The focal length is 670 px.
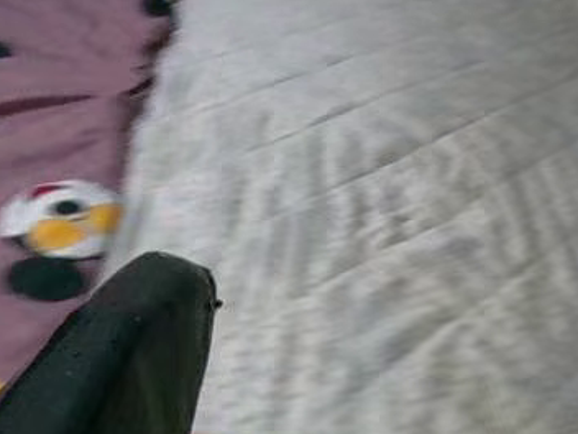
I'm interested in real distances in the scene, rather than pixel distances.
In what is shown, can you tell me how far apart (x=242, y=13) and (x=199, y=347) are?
2.855 feet

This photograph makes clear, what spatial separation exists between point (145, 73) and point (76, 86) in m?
0.078

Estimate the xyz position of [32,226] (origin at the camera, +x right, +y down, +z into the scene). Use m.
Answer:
(-0.194, 0.008, 0.543)

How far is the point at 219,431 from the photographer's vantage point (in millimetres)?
431

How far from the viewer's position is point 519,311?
524 millimetres

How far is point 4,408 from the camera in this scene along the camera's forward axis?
6.5cm

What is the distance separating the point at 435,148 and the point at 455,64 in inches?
8.47

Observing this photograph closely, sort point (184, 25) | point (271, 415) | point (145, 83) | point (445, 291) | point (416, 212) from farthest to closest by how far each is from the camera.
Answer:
point (184, 25)
point (145, 83)
point (416, 212)
point (445, 291)
point (271, 415)

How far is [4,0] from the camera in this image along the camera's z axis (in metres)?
0.834

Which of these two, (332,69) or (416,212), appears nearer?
(416,212)

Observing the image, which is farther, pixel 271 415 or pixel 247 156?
pixel 247 156

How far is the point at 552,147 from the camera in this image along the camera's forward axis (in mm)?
727

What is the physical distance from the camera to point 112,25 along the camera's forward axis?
0.804 metres

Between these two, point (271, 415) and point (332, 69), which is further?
point (332, 69)

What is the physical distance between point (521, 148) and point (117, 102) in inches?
16.70

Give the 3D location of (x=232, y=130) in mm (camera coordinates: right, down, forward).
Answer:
(-56, -87, 700)

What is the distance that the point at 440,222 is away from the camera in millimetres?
607

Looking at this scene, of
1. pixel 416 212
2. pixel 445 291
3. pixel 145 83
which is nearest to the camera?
pixel 445 291

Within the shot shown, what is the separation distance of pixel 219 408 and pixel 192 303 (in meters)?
0.370

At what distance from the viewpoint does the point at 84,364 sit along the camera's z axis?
6.9cm

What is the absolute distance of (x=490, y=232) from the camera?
23.67 inches

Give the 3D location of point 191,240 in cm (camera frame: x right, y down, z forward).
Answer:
(-7.9, 2.0, 56.9)

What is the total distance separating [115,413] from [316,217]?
0.534 m
